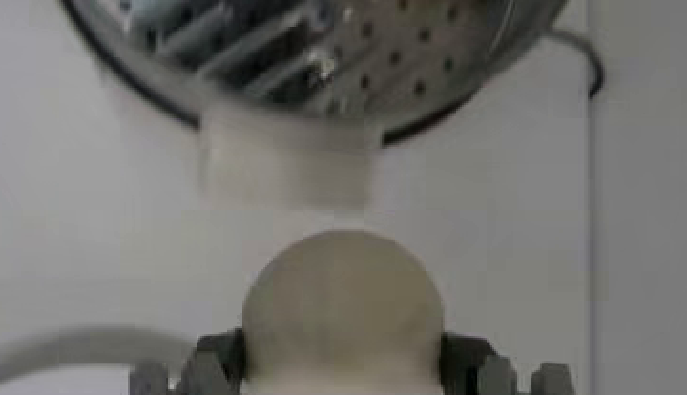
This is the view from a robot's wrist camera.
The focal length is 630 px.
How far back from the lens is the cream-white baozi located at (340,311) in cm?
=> About 21.8 centimetres.
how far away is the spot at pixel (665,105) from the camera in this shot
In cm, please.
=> About 58.6 centimetres.
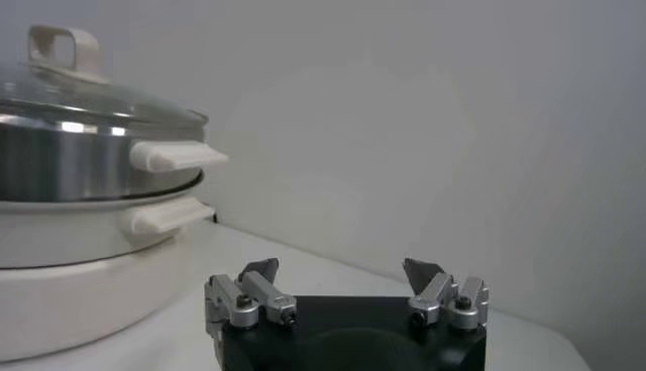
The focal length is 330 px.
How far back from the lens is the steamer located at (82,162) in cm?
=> About 25.5 centimetres.
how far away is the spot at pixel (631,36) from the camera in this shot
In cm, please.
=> About 42.2 centimetres.
